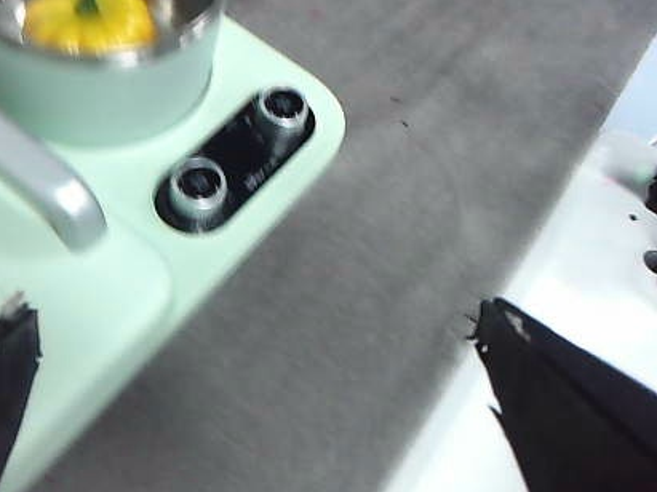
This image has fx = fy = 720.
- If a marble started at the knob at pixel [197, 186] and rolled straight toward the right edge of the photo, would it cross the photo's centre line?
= yes
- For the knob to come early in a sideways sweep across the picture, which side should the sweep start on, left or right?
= left
